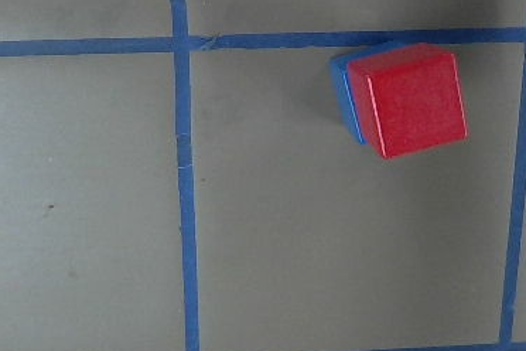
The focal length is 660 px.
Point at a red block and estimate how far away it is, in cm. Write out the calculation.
Location: (407, 96)
Edges: (356, 112), (459, 87)
Apparent size = sqrt((459 - 356)^2 + (112 - 87)^2) = 106 px
True size ≈ 5.9 cm
Depth = focal length * true size / apparent size = 660 * 5.9 / 106 = 36.7 cm
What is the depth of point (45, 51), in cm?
43.0
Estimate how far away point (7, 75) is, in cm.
43.2
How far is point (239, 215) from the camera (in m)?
0.466
